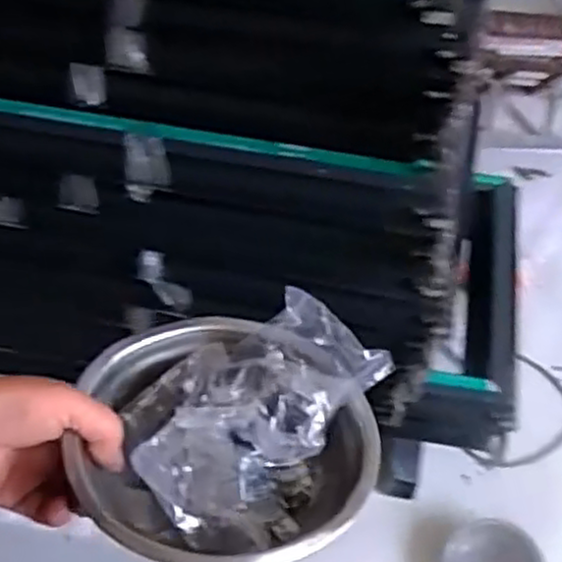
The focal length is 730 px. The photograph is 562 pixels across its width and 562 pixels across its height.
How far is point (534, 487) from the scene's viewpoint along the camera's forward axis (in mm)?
1454

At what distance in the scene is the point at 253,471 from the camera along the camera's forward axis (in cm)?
44.5

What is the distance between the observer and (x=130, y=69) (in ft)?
3.036

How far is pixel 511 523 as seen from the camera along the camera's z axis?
4.541 ft

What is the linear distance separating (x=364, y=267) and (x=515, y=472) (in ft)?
2.343

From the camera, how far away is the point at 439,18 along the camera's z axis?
73.3cm

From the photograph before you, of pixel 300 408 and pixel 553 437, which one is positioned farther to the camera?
pixel 553 437

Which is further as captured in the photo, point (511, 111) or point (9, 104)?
point (511, 111)

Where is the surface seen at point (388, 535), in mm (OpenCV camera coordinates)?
(205, 486, 1382)

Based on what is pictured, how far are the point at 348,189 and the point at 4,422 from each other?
603 mm

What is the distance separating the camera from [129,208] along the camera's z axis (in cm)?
102.3

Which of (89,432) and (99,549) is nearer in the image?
(89,432)

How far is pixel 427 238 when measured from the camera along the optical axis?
0.919m

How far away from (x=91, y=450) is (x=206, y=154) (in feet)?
1.886

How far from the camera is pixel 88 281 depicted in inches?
49.01

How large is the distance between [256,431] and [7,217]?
0.800 metres

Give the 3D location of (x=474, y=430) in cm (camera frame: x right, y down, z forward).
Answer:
(34.8, 27.0, 129.8)

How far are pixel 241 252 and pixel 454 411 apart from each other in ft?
1.618

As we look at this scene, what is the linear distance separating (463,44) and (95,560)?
43.82 inches

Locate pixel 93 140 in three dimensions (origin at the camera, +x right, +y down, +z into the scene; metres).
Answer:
(-0.243, -0.183, 0.962)

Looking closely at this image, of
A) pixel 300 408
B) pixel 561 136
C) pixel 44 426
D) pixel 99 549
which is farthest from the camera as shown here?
pixel 561 136

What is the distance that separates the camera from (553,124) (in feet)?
6.271

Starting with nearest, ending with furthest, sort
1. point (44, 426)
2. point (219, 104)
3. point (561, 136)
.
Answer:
1. point (44, 426)
2. point (219, 104)
3. point (561, 136)
